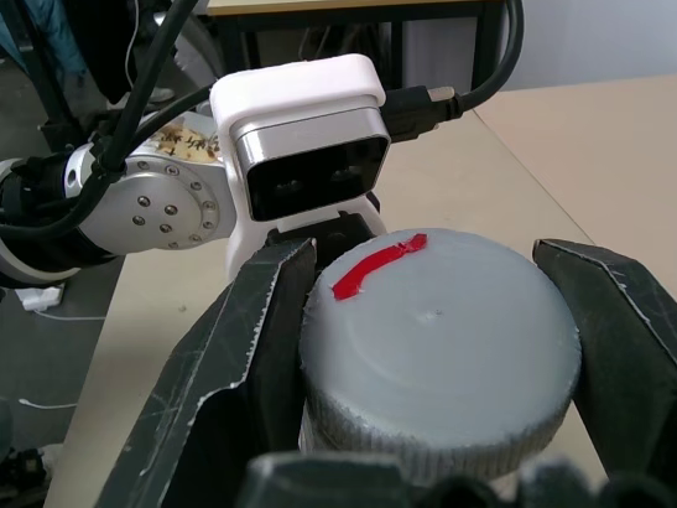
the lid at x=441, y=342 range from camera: 7.6 cm
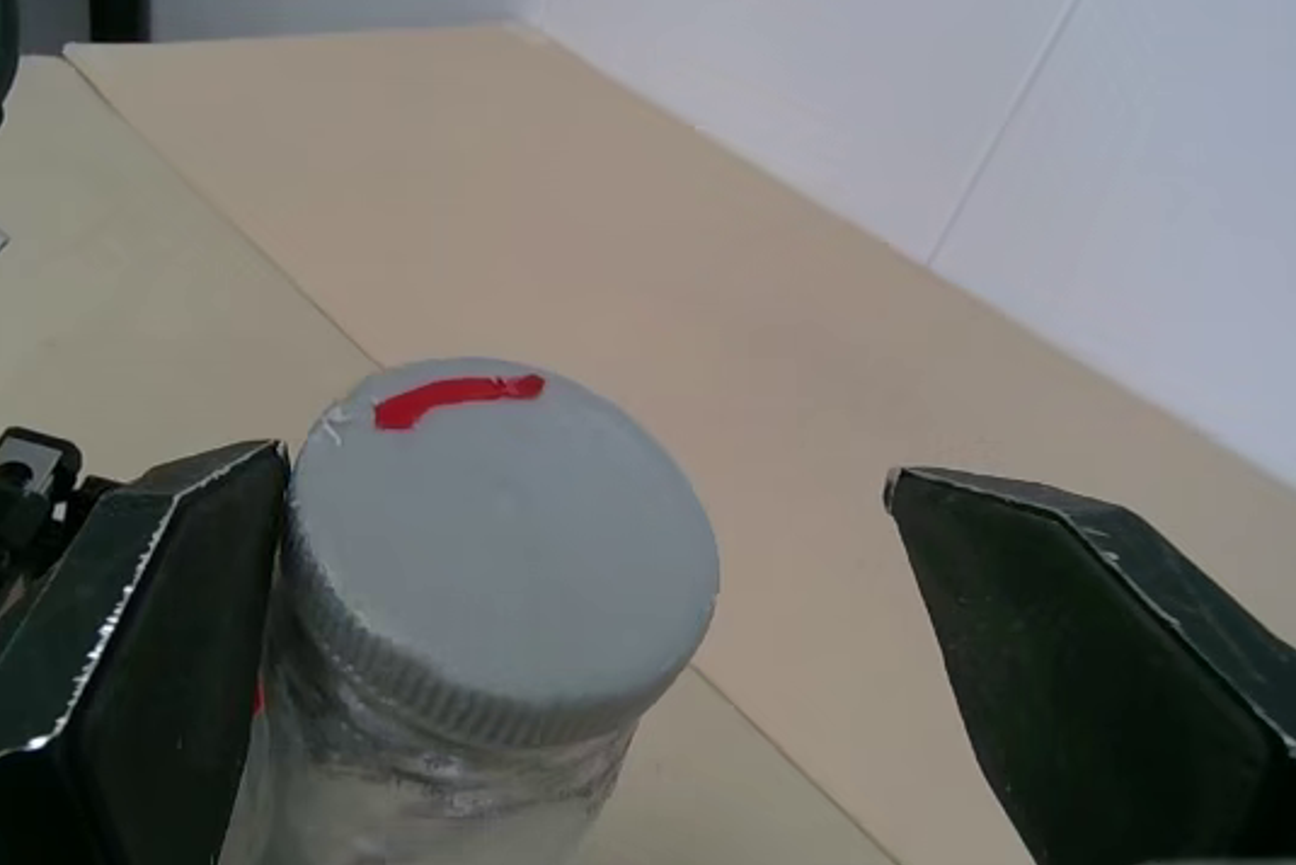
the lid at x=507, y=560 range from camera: 8.4 cm
